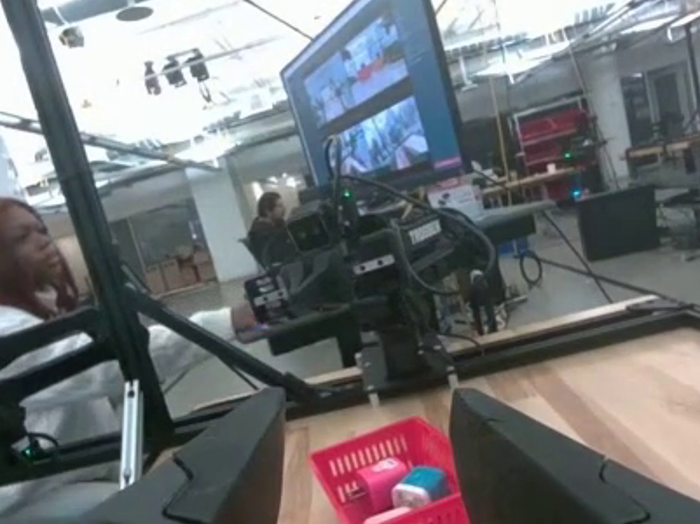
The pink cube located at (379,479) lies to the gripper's right.
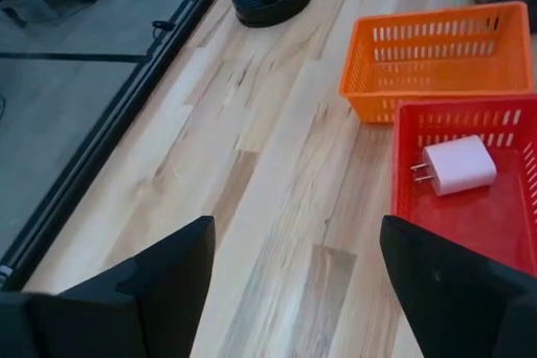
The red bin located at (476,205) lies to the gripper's right.
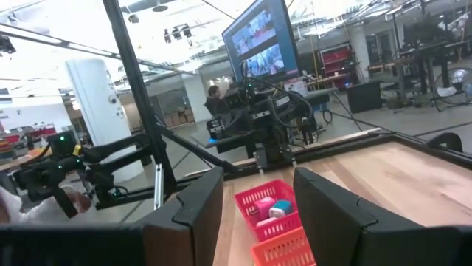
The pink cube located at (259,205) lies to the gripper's right.
